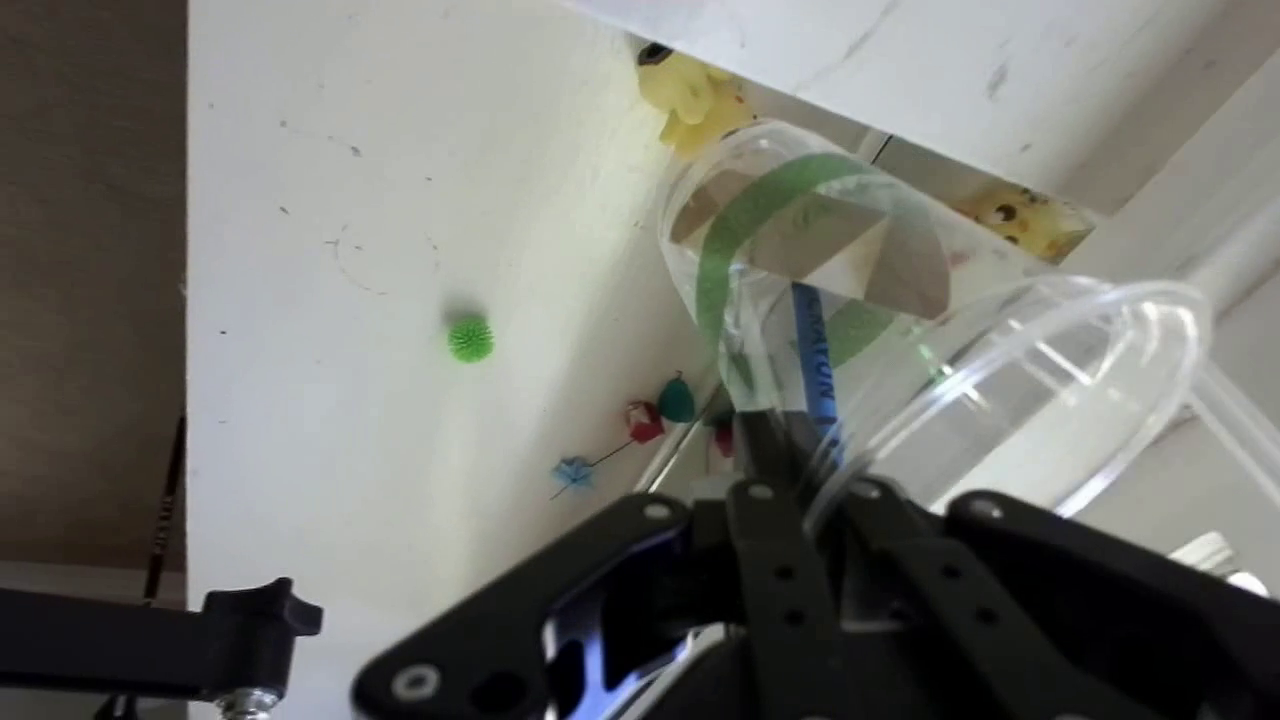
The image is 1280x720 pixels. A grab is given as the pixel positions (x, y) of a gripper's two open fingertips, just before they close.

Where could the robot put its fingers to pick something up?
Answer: [[440, 331], [501, 333]]

